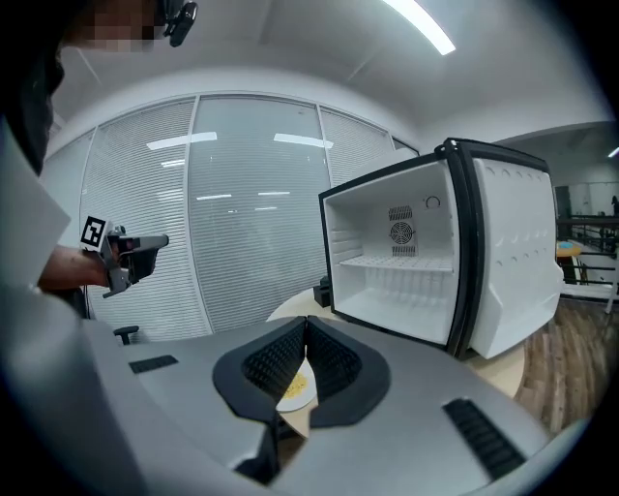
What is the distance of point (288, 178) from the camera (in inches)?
41.77

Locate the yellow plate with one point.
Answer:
[295, 389]

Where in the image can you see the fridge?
[406,271]

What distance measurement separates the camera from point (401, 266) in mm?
363

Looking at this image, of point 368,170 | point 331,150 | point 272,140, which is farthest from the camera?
point 331,150

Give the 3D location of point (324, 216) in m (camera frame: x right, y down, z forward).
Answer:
(0.053, -0.107, 0.517)

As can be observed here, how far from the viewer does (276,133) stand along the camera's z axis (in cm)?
100.8

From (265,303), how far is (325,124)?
5.571 feet

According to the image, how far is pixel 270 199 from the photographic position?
101.1 centimetres

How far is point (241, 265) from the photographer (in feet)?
3.098

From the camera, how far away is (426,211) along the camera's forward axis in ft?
1.357

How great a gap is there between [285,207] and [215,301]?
33.09 inches

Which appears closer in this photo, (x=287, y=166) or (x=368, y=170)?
(x=368, y=170)

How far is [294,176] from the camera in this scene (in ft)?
3.532

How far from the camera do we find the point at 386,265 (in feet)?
1.318

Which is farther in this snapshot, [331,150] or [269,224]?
[331,150]

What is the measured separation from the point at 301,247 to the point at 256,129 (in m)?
1.022

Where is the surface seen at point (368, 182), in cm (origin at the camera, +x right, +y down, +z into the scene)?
(16.0, -17.3, 36.3)

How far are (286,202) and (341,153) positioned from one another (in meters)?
0.768
